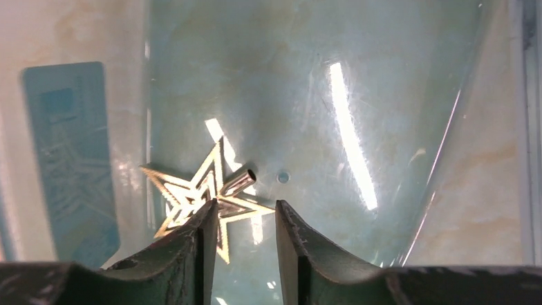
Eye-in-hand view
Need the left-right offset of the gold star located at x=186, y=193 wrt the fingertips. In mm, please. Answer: The left/right displacement of the gold star located at x=186, y=193 relative to the tool tip is 43 millimeters to the left.
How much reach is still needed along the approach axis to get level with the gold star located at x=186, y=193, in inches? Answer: In the gripper's forward direction, the gap from the tips to the gold star located at x=186, y=193 measures 1.4 inches.
